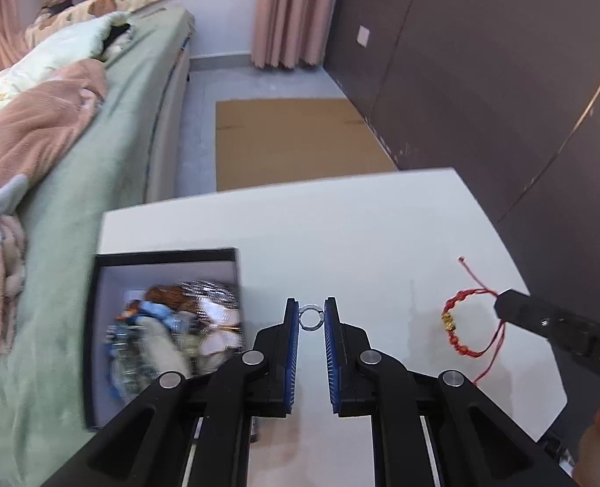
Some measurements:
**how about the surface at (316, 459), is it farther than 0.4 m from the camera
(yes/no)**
No

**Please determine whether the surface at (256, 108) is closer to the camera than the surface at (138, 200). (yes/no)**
No

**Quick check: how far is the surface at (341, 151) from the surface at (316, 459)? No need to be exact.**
1.03 m

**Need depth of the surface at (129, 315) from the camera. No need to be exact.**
0.16 m

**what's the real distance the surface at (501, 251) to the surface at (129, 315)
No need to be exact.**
0.38 m

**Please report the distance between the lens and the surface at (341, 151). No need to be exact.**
1.02 m

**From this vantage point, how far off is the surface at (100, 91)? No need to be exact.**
0.34 m

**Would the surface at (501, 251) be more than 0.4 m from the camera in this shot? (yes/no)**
No

